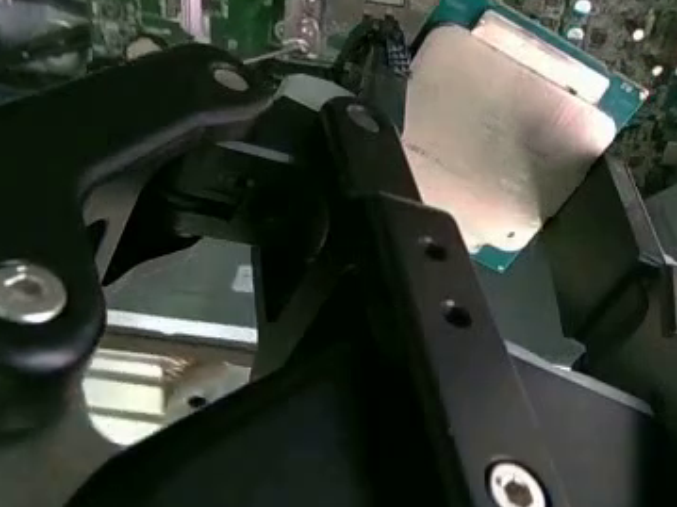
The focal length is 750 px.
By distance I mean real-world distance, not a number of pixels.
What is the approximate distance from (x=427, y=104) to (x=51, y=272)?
0.285 feet

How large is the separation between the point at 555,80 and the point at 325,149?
54mm

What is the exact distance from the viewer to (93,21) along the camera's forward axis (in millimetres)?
376

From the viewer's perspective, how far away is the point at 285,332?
10.4 cm

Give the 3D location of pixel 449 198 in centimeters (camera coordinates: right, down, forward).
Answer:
(2.3, -1.1, 15.3)

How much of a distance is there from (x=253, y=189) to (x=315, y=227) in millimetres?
10

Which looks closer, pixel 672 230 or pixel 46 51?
pixel 672 230

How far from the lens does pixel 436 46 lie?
13.3 centimetres

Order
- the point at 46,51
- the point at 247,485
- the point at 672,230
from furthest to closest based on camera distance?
the point at 46,51, the point at 672,230, the point at 247,485

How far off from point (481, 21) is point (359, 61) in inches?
1.00

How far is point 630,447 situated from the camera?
8.4cm

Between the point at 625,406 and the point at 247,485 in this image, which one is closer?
the point at 247,485

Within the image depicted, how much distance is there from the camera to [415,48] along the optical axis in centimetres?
13.7

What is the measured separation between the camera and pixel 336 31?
1.170ft

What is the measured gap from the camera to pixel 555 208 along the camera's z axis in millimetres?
152

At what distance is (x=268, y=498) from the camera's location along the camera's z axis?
64 millimetres

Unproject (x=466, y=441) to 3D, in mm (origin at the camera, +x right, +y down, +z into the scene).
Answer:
(11, 16, 66)

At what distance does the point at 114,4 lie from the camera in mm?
369

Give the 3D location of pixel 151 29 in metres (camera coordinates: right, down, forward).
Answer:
(-0.091, -0.111, 0.374)

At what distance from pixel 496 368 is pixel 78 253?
0.04m

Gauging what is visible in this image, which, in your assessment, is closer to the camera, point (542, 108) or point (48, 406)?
point (48, 406)

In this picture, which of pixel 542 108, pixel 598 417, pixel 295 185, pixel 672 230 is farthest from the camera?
pixel 672 230

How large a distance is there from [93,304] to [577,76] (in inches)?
3.92
